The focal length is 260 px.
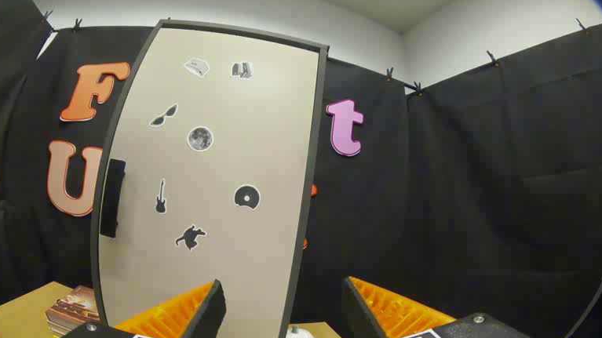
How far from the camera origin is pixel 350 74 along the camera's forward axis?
46.41 inches

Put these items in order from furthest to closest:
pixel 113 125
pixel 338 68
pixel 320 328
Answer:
pixel 338 68 → pixel 320 328 → pixel 113 125

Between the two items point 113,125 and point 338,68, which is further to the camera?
point 338,68

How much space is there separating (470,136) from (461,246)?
23.14 inches

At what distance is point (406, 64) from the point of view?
2041 mm

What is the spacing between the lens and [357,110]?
3.749 feet

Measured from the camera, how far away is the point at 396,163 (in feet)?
3.936

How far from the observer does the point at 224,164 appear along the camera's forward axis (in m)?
0.424

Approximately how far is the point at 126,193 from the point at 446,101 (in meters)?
1.451

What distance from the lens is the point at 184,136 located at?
40.9 cm

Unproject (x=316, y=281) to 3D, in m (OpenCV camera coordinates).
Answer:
(0.071, 0.508, 0.912)

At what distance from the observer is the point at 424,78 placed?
5.880ft

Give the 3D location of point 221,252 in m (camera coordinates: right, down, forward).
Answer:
(-0.136, 0.167, 0.399)

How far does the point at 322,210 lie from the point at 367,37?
1.827 m

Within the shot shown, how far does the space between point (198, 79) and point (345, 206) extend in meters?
0.797

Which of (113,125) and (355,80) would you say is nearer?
(113,125)

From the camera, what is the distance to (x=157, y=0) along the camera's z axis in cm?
106.2
